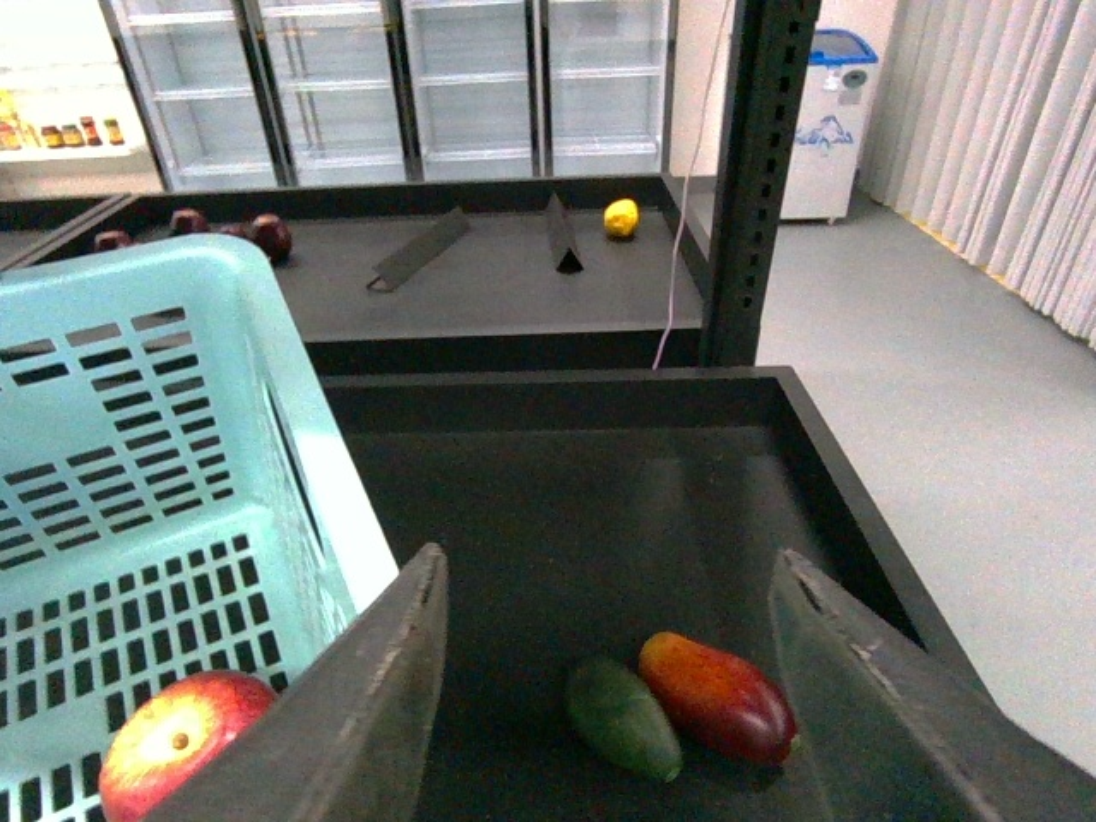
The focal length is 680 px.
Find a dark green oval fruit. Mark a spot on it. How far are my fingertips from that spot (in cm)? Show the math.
Where the fingertips would meet: pixel (602, 572), depth ≈ 10.0 cm
Dark green oval fruit: pixel (622, 718), depth ≈ 47.7 cm
Ahead = object depth - fingertip depth = 47.7 - 10.0 = 37.7 cm
Right of the fingertips ≈ 4.4 cm
Down from the fingertips ≈ 18.8 cm
Total distance = √(ahead² + right² + down²) = √(37.7² + 4.4² + 18.8²) = 42.4 cm
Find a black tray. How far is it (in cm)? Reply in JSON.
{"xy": [822, 463], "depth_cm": 65.2}
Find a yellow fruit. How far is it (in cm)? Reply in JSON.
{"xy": [619, 218], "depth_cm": 118.8}
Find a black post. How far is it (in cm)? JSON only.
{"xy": [756, 173], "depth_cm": 67.5}
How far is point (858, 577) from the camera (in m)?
0.55
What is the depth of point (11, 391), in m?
0.31
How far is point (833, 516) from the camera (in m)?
0.62
